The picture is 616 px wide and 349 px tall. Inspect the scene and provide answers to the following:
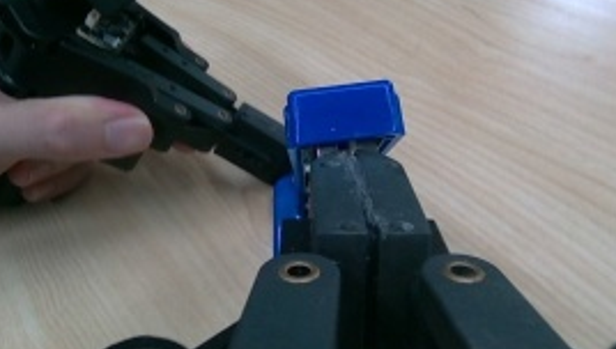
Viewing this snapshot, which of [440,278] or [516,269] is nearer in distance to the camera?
[440,278]

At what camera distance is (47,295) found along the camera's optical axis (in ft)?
0.690

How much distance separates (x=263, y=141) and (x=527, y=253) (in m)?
0.123

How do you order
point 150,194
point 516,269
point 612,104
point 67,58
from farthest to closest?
point 612,104 > point 150,194 > point 516,269 > point 67,58

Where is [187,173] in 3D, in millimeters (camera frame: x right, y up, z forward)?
(-62, 1, 257)

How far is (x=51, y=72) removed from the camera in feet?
0.576

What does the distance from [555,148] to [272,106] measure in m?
0.154

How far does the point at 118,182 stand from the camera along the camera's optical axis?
0.838 feet

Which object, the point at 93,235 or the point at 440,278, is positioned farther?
the point at 93,235

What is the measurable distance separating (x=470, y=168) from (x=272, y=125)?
0.100m

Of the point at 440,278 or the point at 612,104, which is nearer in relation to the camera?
the point at 440,278

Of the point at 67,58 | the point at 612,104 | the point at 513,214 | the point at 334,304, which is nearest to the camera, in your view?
the point at 334,304

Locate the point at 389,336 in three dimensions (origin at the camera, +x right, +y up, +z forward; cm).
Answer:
(1.3, -2.6, 8.1)

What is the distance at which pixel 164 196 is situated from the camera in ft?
0.808

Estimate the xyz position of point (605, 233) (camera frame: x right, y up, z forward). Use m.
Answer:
(0.128, -0.025, 0.214)

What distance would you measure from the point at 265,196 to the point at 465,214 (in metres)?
0.093

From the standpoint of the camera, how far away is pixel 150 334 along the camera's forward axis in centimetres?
19.5

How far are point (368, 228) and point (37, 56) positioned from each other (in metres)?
0.145

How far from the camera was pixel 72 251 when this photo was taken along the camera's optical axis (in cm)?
22.6

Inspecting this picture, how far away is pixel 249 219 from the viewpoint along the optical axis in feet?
0.763

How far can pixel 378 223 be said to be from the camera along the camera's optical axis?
0.265ft

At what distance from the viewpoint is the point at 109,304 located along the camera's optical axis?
0.205m

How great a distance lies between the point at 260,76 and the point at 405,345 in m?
0.253
